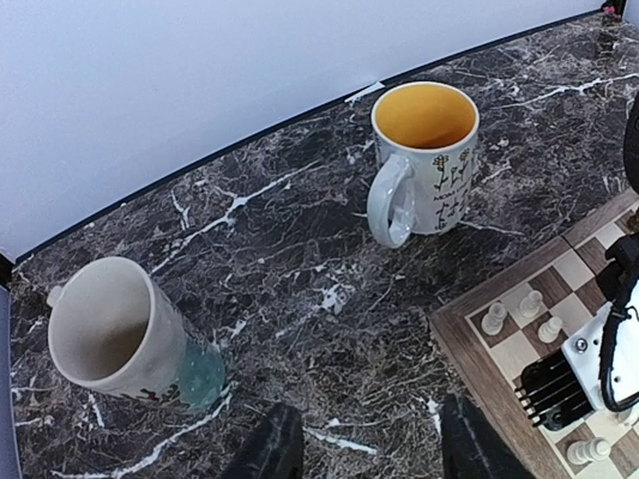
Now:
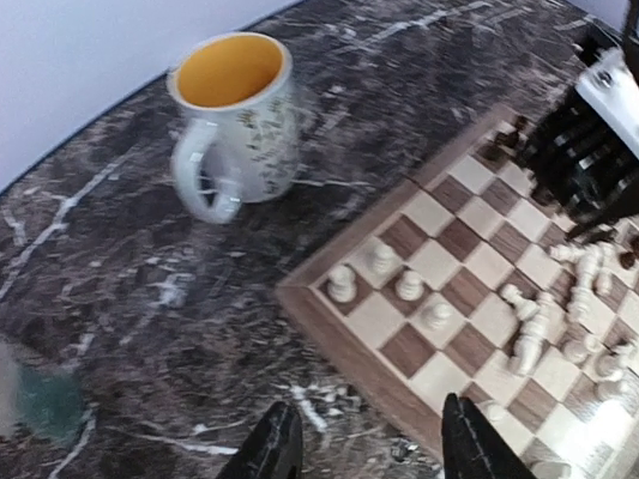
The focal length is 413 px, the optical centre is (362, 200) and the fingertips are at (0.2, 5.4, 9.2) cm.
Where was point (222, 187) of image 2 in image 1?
[397, 216]
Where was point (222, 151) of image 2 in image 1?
[407, 185]
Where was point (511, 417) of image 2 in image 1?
[609, 460]
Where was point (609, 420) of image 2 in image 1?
out of view
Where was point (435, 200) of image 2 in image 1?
[580, 259]
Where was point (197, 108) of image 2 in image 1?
[395, 145]
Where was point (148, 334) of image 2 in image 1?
[303, 332]
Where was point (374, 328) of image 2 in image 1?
[513, 362]
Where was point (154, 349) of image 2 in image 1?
[306, 345]
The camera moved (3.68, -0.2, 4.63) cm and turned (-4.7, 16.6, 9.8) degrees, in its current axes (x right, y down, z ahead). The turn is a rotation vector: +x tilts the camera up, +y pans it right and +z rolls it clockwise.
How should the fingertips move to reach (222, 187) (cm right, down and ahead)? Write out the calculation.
In image 1: (397, 216)
Lens distortion: too large to triangulate
Estimated depth ≈ 31.6 cm
Right of the camera ≈ -11.2 cm
Down from the camera ≈ -1.0 cm
Offset = (right, down, depth) - fingertips = (-11.2, -1.0, 31.6) - (0.2, 5.4, 9.2) = (-11.4, -6.4, 22.4) cm
Between the fingers? no
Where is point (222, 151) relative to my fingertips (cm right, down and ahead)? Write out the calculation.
In image 1: (407, 185)
Lens distortion: too large to triangulate
Estimated depth ≈ 28.1 cm
Right of the camera ≈ -10.0 cm
Down from the camera ≈ -3.5 cm
Offset = (right, down, depth) - fingertips = (-10.0, -3.5, 28.1) - (0.2, 5.4, 9.2) = (-10.2, -8.9, 18.9) cm
Between the fingers? no
